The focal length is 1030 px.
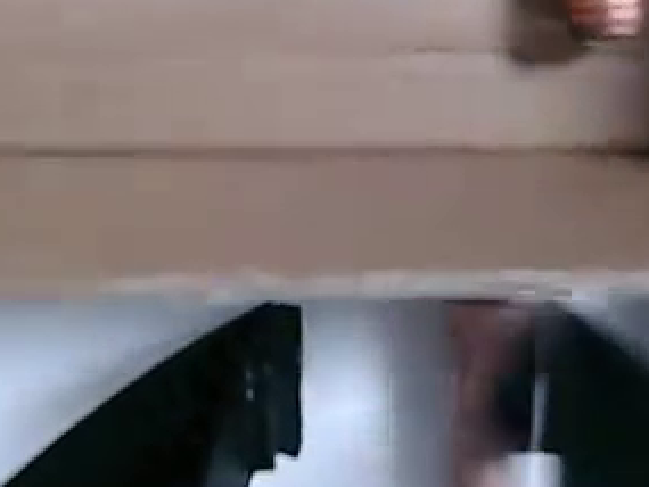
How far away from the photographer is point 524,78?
11.3 cm

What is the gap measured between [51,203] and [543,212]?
0.04 metres

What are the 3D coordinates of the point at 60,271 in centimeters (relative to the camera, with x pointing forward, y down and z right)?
(7.2, 0.2, -1.8)

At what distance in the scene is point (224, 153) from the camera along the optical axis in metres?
0.11

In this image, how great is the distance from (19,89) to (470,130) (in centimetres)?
4.9

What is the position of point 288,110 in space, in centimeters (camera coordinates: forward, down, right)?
(11.3, -1.5, -0.4)

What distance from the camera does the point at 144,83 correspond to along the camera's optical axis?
11.2 cm

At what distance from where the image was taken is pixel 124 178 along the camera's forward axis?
0.333 ft

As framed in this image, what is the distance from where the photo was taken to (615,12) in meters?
0.10

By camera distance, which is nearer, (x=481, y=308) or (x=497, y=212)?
(x=497, y=212)

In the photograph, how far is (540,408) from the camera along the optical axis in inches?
4.60

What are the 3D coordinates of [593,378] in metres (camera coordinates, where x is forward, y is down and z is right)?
(0.113, 0.015, 0.030)

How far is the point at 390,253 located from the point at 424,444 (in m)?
0.05

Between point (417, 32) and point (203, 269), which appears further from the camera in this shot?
point (417, 32)

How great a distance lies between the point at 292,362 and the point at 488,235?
4.4 cm

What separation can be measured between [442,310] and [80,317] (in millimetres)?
42

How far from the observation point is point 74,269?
0.239 feet

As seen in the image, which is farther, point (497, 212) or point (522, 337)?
point (522, 337)

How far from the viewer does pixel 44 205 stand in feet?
0.30

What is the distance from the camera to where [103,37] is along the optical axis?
110mm
